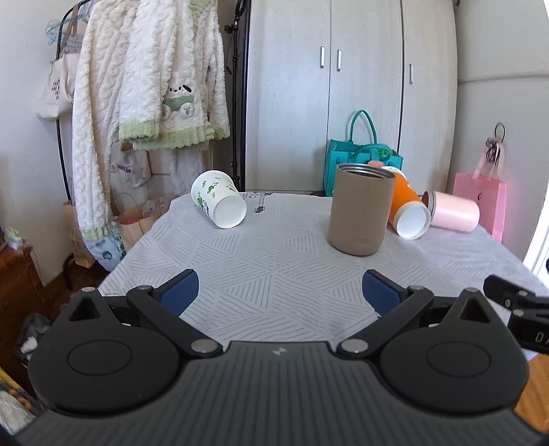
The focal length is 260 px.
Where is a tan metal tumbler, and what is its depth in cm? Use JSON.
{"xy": [363, 189], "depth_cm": 27.3}
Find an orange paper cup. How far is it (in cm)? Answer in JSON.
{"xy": [408, 215], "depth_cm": 34.0}
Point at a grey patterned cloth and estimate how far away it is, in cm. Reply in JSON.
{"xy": [273, 279], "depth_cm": 25.9}
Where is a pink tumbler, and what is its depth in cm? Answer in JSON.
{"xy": [452, 212], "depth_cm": 37.1}
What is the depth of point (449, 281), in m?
0.250
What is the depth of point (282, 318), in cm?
20.6
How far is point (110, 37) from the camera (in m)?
0.584
